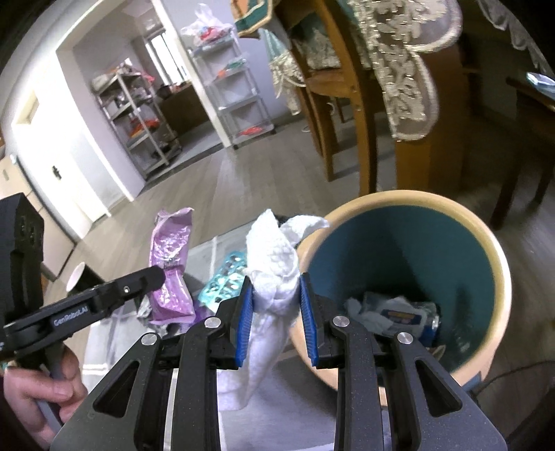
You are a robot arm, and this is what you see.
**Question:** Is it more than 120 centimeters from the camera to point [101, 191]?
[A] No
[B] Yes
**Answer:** B

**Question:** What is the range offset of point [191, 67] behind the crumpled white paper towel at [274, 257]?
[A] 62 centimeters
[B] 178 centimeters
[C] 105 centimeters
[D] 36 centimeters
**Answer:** C

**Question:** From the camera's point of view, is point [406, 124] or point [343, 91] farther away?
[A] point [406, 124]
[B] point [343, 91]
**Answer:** B

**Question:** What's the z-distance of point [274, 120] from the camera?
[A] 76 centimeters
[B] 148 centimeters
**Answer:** B

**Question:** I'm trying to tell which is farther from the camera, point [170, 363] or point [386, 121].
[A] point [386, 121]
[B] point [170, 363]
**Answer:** A

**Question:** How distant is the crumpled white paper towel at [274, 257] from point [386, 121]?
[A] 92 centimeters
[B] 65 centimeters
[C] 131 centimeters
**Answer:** C

